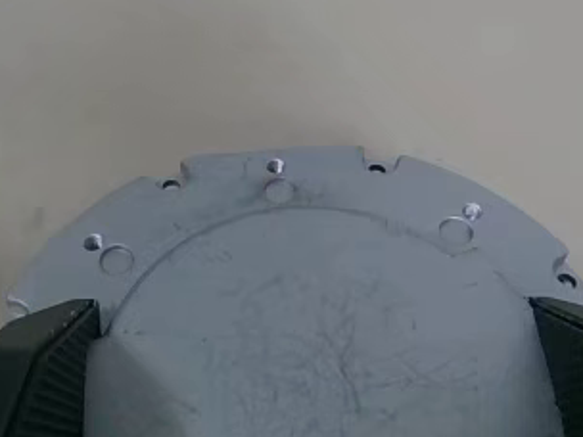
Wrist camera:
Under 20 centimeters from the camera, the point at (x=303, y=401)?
yep
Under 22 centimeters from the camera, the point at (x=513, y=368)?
yep
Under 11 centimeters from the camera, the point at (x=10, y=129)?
nope
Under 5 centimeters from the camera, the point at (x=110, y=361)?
nope
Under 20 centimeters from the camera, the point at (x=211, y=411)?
yep
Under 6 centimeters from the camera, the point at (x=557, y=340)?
nope
